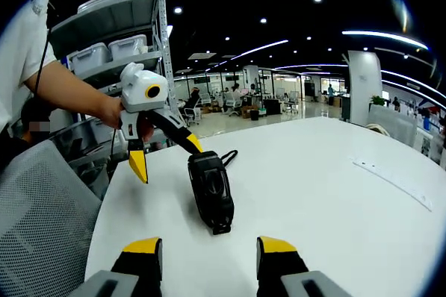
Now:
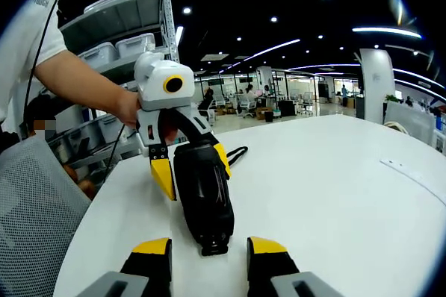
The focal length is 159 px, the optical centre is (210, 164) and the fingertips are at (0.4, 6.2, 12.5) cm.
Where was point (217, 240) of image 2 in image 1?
[223, 222]
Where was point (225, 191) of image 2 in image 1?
[228, 188]
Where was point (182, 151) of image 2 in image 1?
[196, 160]
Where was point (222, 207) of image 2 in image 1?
[225, 199]
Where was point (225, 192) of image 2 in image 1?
[228, 189]
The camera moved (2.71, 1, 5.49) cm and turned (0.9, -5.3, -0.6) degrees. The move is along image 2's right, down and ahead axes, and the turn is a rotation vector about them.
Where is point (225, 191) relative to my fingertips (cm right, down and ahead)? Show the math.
Same point in image 1: (228, 188)
Lens distortion: small
With the camera's turn undone = (228, 188) rotated by (-0.9, 5.3, 0.6) degrees = (243, 191)
Disparity in x = 243 − 225 = 18 px
Pixels from centre = 243 − 210 = 33 px
Depth = (focal length × move right − pixels from centre × move ahead) / disparity = (159 × 2.71 − 33 × 5.49) / 18 = (430.89 − 181.17) / 18 = 249.72 / 18 = 13.9 cm
Right of the camera = (x − centre x) × depth / focal length = (225 − 210) × 13.9 / 159 = 1.3 cm
Down from the camera = (y − centre y) × depth / focal length = (191 − 164) × 13.9 / 159 = 2.4 cm
From the fingertips = (right, down, depth) − fingertips = (1.3, 2.4, 13.9) − (0.4, 6.2, 12.5) = (0.9, -3.8, 1.4) cm
Between the fingers? no
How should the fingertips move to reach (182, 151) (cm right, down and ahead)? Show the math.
Same point in image 1: (196, 160)
Lens distortion: small
With the camera's turn undone = (196, 160) rotated by (-0.9, 5.3, 0.6) degrees = (211, 162)
Disparity in x = 211 − 182 = 29 px
Pixels from centre = 211 − 210 = 1 px
Depth = (focal length × move right − pixels from centre × move ahead) / disparity = (159 × 2.71 − 1 × 5.49) / 29 = (430.89 − 5.49) / 29 = 425.4 / 29 = 14.7 cm
Right of the camera = (x − centre x) × depth / focal length = (182 − 210) × 14.7 / 159 = -2.6 cm
Down from the camera = (y − centre y) × depth / focal length = (151 − 164) × 14.7 / 159 = -1.2 cm
From the fingertips = (right, down, depth) − fingertips = (-2.6, -1.2, 14.7) − (0.4, 6.2, 12.5) = (-3.0, -7.4, 2.2) cm
Between the fingers? no
